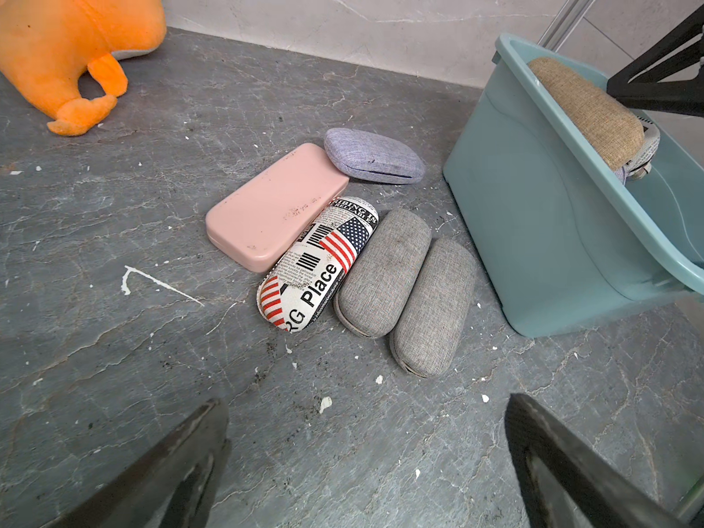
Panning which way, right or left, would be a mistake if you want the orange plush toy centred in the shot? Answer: right
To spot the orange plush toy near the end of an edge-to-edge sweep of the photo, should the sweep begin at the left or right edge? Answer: right
